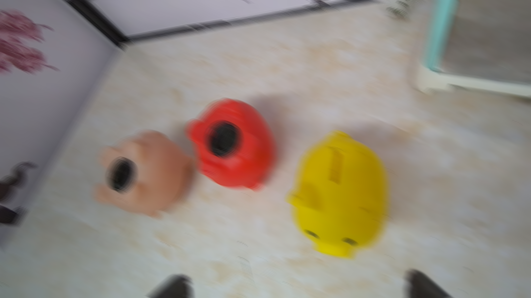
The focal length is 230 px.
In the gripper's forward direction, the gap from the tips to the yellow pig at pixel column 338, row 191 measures 11.0 cm.
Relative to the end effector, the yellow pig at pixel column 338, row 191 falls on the right.
